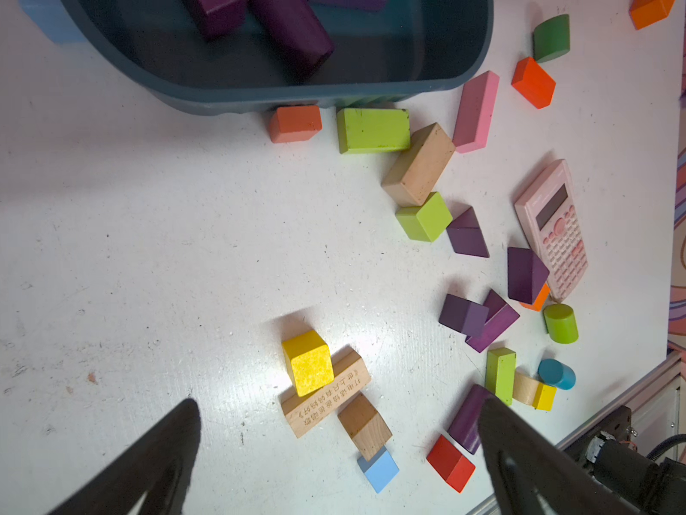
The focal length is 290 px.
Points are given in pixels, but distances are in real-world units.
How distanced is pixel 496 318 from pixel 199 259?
0.948 feet

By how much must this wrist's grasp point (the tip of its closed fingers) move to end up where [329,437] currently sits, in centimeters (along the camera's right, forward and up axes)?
(-1.0, 16.1, -10.0)

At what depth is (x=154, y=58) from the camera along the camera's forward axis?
0.559 ft

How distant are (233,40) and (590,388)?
597mm

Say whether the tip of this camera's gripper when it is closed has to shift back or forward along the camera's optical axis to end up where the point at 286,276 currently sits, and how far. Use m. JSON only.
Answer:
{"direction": "forward", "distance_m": 0.127}

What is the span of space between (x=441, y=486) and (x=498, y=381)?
0.126 m

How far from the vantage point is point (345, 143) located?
8.61 inches

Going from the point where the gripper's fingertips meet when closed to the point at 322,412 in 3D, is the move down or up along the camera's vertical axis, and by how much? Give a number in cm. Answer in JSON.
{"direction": "down", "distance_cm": 6.8}

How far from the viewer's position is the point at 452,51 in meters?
0.220

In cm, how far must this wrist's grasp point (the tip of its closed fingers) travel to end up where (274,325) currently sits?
13.8

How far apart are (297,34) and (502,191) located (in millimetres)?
249

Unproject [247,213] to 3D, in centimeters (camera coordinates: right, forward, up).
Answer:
(-6.9, 20.5, 3.0)

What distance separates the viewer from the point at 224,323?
0.208 meters

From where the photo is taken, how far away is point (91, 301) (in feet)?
0.569

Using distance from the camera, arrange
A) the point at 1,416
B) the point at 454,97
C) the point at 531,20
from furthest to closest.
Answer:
1. the point at 531,20
2. the point at 454,97
3. the point at 1,416

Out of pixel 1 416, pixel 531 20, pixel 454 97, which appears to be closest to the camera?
pixel 1 416

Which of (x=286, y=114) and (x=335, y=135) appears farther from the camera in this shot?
(x=335, y=135)

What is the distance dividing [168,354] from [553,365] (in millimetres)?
422

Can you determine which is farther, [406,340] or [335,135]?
[406,340]

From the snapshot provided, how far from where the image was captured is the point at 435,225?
0.242 m

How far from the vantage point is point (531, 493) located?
7.7 centimetres

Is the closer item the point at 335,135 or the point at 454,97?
the point at 335,135

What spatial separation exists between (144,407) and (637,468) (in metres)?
0.584

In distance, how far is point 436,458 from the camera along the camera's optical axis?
0.301 m

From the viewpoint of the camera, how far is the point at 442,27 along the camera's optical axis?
0.742 feet

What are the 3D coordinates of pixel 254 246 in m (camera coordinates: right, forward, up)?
(-0.066, 0.210, 0.008)

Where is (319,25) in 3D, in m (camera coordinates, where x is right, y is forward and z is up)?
(-0.015, 0.184, 0.140)
